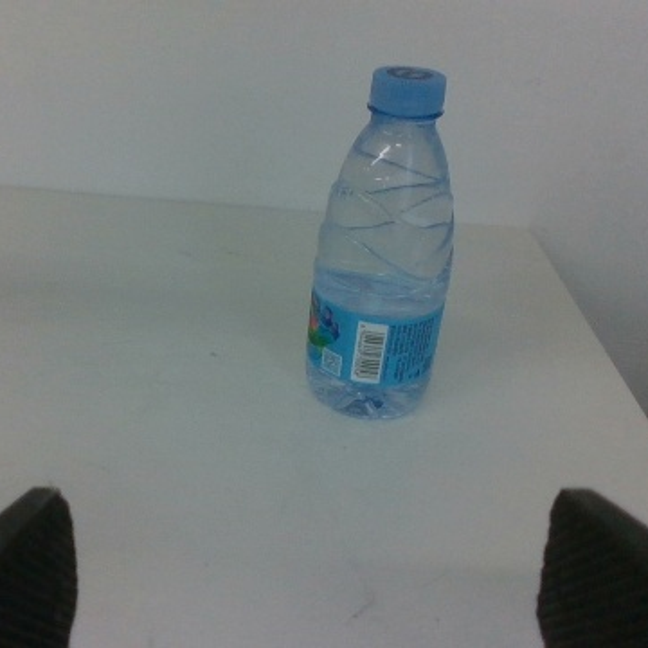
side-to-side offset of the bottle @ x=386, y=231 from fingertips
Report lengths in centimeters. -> right 4.4 centimeters
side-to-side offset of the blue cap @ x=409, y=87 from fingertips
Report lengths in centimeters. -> right 5.1 centimeters
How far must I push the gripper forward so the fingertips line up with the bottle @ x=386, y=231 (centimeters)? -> approx. 25.9 centimeters
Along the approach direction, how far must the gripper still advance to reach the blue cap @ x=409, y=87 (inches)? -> approx. 10.3 inches
